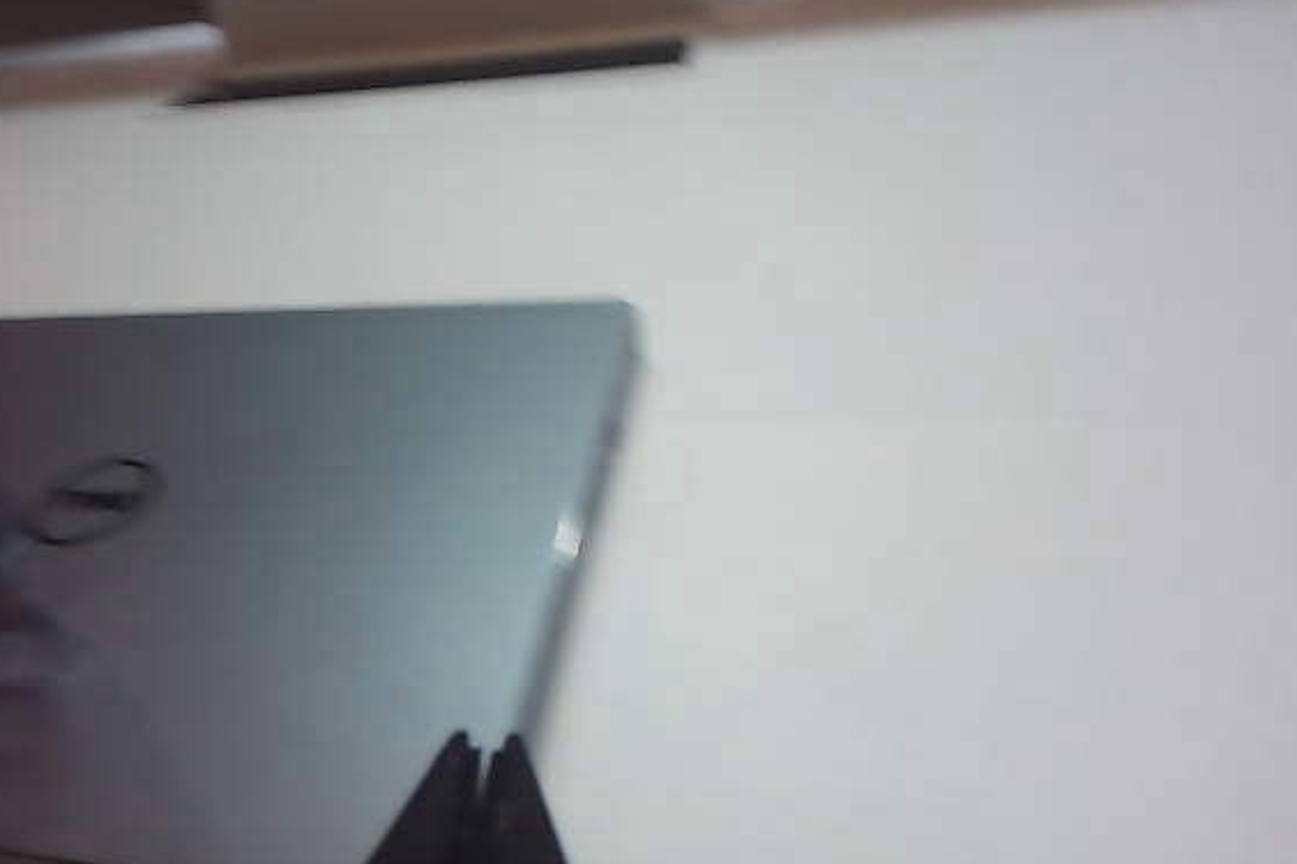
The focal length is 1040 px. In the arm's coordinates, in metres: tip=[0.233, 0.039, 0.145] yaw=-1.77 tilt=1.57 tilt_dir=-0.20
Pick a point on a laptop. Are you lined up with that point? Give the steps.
Laptop: at (296, 556)
Spot straight below the gripper: below the image
Offset right in the image: about -0.096 m
Offset up in the image: about 0.166 m
Image right, in the arm's axes = (cos(yaw), sin(yaw)) = (cos(-1.77), sin(-1.77)) = (-0.198, -0.980)
Image up, in the arm's axes = (-sin(yaw), cos(yaw)) = (0.980, -0.198)
Move = offset right * image right + offset up * image up = -0.096 * (-0.198, -0.980) + 0.166 * (0.980, -0.198) = (0.182, 0.061) m
New position = tip + move = (0.233, 0.039) + (0.182, 0.061) = (0.415, 0.100) m
Distance to move = sqrt(0.182^2 + 0.061^2) = 0.192 m
Lined up (within 0.02 m)? 0.192 >= 0.02, so no
